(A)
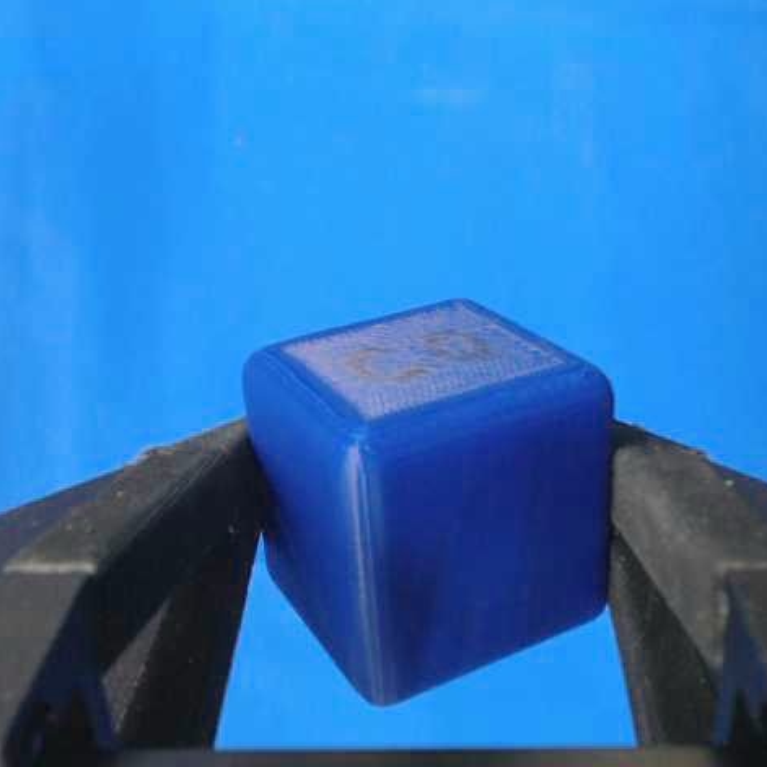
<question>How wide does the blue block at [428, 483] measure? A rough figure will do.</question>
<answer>About 2 in</answer>
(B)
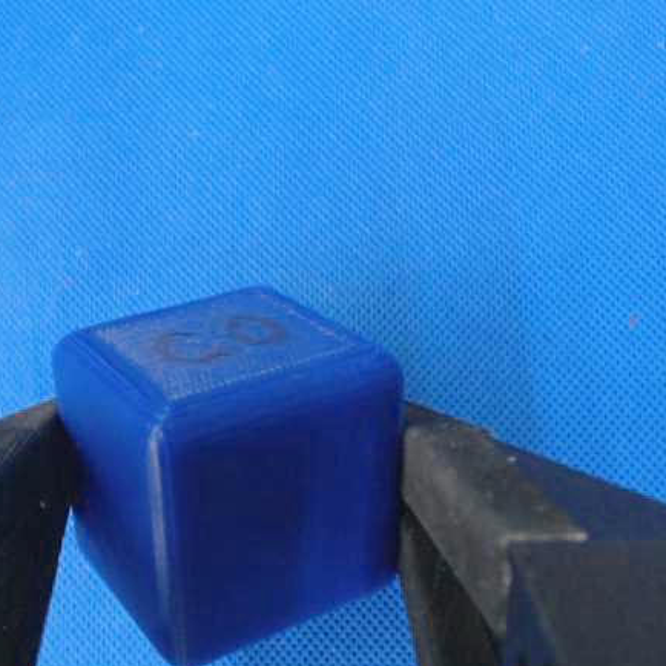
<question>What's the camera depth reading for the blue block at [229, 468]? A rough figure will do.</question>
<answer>About 5 in</answer>
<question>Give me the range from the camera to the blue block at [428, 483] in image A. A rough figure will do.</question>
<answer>About 5 in</answer>
